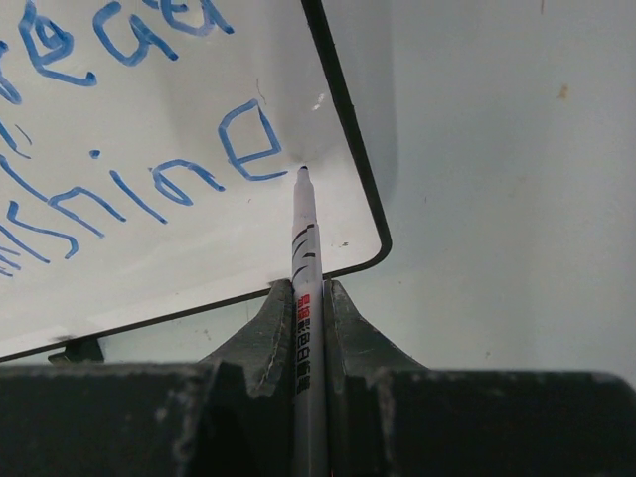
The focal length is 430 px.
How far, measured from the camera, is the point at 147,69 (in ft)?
0.46

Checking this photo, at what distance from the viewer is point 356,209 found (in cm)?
20.5

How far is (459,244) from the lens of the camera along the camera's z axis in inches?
10.21

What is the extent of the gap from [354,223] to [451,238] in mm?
79

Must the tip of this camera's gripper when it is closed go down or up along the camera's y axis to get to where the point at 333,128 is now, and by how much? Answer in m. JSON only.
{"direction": "up", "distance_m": 0.061}

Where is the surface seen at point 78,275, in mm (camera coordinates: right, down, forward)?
(-127, 20, 223)

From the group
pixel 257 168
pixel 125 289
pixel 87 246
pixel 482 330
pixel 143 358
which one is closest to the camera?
pixel 257 168

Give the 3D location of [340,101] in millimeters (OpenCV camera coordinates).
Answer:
(8, -51, 159)

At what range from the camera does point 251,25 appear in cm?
13.3

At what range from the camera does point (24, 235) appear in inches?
7.65

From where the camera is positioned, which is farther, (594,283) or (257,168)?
(594,283)

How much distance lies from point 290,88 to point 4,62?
0.09m

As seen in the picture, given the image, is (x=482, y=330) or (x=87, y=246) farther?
(x=482, y=330)

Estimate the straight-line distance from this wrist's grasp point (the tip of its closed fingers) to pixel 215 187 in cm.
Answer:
6.8

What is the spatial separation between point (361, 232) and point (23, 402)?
0.19m

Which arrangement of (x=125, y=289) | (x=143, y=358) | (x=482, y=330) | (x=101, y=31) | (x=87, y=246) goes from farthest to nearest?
(x=143, y=358)
(x=482, y=330)
(x=125, y=289)
(x=87, y=246)
(x=101, y=31)

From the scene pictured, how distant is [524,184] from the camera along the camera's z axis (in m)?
0.25

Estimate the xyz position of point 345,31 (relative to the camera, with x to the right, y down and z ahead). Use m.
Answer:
(0.016, -0.123, 0.254)

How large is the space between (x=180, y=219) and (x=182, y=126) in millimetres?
52

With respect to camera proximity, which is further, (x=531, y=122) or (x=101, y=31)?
(x=531, y=122)

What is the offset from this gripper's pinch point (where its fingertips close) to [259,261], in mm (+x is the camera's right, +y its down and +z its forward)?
(-29, -5, 80)

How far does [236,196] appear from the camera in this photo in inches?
7.48

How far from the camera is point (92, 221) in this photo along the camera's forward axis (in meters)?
0.19

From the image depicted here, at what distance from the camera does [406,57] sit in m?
0.25

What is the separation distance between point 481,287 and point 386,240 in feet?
0.25

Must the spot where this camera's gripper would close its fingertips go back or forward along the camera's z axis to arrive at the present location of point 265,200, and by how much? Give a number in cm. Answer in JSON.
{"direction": "forward", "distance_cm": 4.4}
